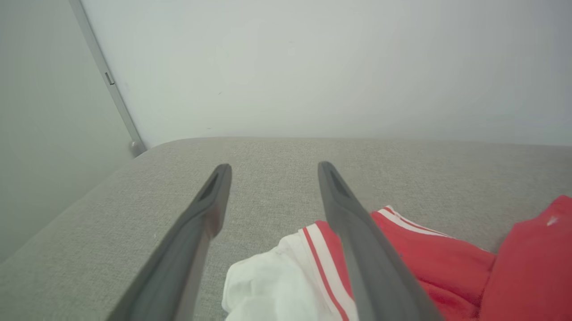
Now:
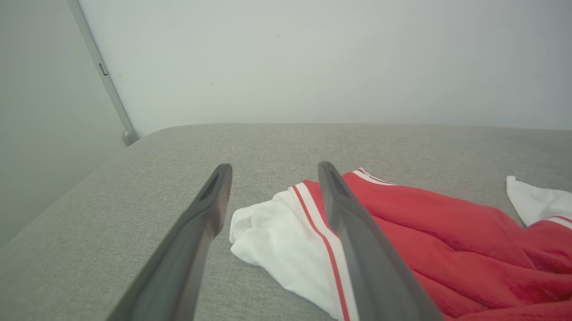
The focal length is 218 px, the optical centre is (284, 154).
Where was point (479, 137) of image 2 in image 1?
[526, 161]
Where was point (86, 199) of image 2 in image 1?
[71, 229]
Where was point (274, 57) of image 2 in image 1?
[286, 65]
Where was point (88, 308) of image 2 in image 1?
out of view
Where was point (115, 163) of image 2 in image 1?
[110, 184]
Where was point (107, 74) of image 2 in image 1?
[113, 83]
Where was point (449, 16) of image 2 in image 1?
[484, 18]
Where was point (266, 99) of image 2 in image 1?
[277, 109]
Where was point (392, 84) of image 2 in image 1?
[416, 95]
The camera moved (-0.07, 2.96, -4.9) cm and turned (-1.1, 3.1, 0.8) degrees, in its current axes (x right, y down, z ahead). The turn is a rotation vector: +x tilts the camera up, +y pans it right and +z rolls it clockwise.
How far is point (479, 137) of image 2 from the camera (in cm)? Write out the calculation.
In image 1: (526, 161)
Lens distortion: too large to triangulate
Estimated depth ≈ 37.2 cm
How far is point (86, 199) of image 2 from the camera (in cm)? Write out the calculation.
In image 1: (71, 229)
Lens distortion: too large to triangulate
Estimated depth ≈ 29.7 cm
